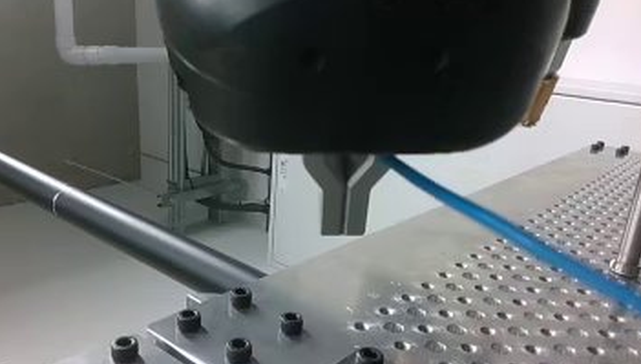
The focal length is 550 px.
depth of the screwed plate near (245, 344)
[A] 0.55 m
[B] 0.21 m
[C] 0.13 m
[D] 0.34 m
[B]
Depth reading at the surface at (205, 174)?
[A] 0.66 m
[B] 1.20 m
[C] 2.17 m
[C]
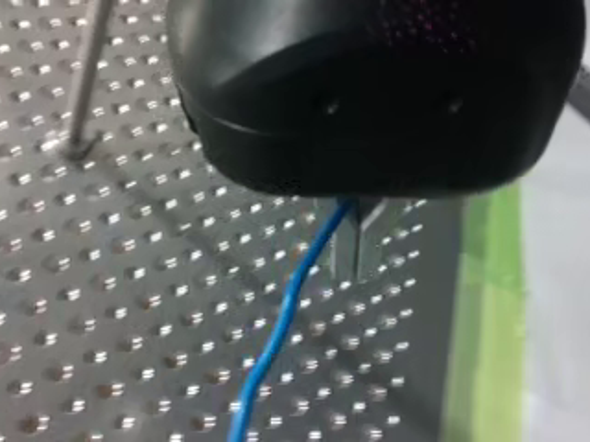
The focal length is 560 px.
depth of the green tape near (485, 312)
[A] 1.39 m
[B] 2.85 m
[C] 0.33 m
[D] 0.68 m
[C]
Depth reading at the holed table near (56, 323)?
[A] 0.05 m
[B] 0.11 m
[C] 0.03 m
[D] 0.23 m
[D]
